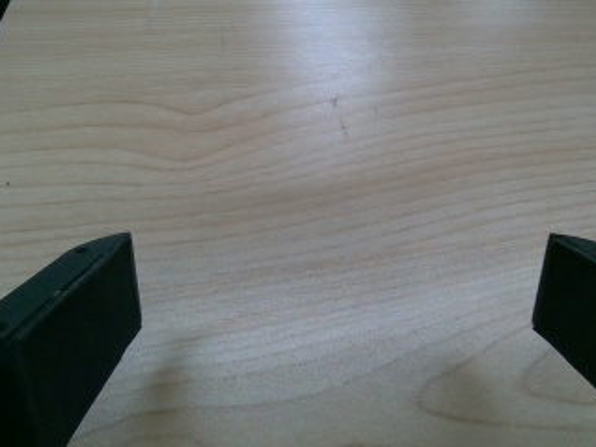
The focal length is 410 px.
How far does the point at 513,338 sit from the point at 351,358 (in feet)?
0.152

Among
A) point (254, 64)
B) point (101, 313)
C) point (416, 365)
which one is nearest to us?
point (101, 313)

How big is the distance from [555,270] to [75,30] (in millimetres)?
220

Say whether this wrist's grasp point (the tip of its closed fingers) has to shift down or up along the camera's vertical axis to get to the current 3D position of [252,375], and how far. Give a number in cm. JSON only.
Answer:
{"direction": "down", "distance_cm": 3.2}

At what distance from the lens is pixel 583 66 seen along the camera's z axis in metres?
0.187

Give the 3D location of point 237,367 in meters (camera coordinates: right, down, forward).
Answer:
(-0.016, 0.038, 0.106)

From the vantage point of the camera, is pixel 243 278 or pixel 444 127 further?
pixel 444 127

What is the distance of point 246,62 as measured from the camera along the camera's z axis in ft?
0.596

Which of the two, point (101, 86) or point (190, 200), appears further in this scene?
point (101, 86)

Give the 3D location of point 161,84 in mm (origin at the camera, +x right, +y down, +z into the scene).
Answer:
(-58, -59, 171)

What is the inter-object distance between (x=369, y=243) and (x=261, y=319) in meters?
0.042

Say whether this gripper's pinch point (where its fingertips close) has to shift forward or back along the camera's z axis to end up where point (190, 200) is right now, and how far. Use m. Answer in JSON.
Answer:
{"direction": "forward", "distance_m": 0.024}

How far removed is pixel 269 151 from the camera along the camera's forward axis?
15.0 cm

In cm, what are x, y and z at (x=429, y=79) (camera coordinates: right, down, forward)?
(5.8, -6.4, 17.8)

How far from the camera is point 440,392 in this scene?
103mm

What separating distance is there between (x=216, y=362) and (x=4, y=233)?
0.268 ft

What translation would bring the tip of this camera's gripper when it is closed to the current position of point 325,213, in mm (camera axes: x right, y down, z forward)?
(-1, -11, 22)

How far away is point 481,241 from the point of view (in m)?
0.130

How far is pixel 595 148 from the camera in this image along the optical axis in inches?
6.12

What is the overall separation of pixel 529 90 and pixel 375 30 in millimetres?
77

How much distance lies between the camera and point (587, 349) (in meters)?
0.077

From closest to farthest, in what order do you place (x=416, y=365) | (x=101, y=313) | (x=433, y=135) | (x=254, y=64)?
(x=101, y=313) → (x=416, y=365) → (x=433, y=135) → (x=254, y=64)

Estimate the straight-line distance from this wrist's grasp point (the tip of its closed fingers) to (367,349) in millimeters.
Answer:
28

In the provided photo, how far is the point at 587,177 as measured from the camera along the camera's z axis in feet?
0.482

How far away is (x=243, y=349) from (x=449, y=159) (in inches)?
3.97

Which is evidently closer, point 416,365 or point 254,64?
point 416,365

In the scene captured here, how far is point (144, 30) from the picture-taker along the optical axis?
19.4 cm
